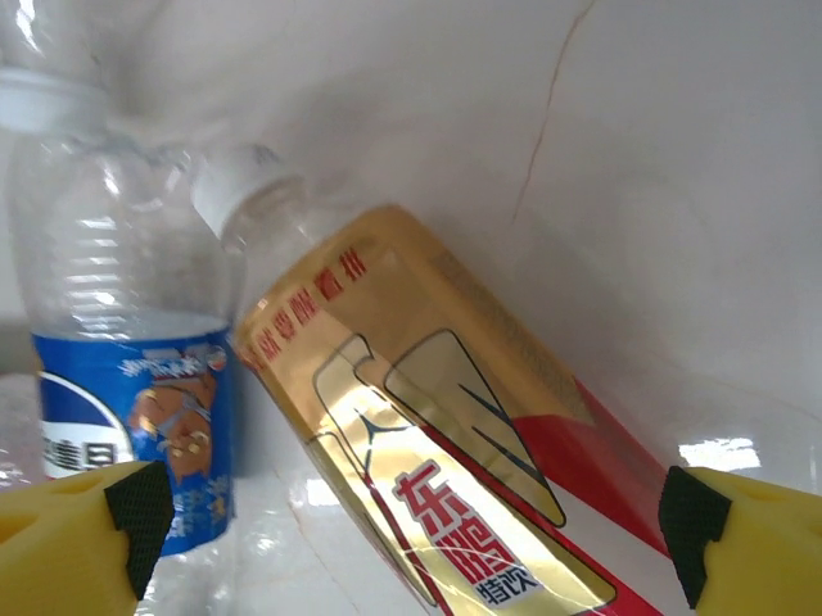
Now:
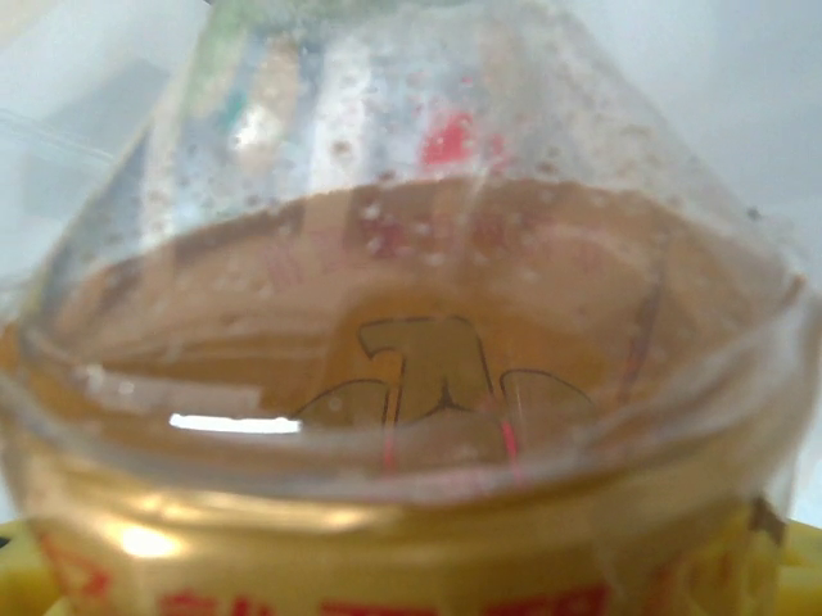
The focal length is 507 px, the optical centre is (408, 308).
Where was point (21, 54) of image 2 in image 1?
out of view
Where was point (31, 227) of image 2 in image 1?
out of view
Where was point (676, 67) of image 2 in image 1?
out of view
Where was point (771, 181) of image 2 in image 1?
out of view
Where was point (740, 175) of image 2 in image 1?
out of view
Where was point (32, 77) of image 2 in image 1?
out of view
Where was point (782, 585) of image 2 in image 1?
on the gripper
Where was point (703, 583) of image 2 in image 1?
on the gripper
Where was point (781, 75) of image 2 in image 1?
out of view
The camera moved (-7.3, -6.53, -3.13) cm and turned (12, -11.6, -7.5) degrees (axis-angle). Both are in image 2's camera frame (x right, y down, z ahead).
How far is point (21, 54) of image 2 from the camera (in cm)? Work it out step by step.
Same point in image 1: out of view, so can't triangulate
Estimated depth ≈ 54.2 cm
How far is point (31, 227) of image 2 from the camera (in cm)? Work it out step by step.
Same point in image 1: out of view, so can't triangulate
Estimated depth ≈ 49.1 cm
